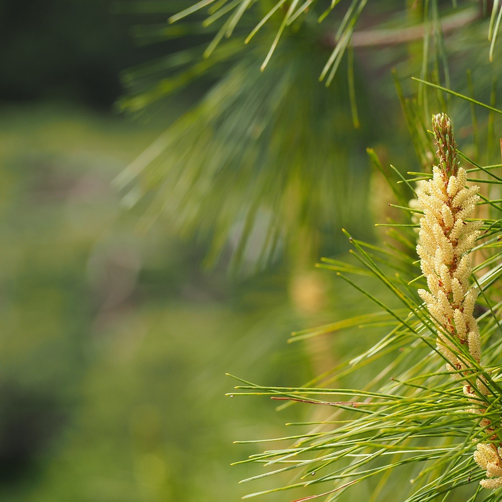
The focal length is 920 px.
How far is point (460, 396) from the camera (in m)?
0.41
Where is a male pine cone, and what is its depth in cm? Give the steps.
Position in the image: (448, 252)
Edges: (440, 114), (466, 393)
Span in pixels = √((466 - 440)² + (393 - 114)²) = 280 px
True span ≈ 11.8 cm
Distance from the camera = focal length × true span / span in pixels = 920 × 11.8 / 280 = 38.8 cm
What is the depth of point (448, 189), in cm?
38.5
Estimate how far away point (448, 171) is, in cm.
39.1
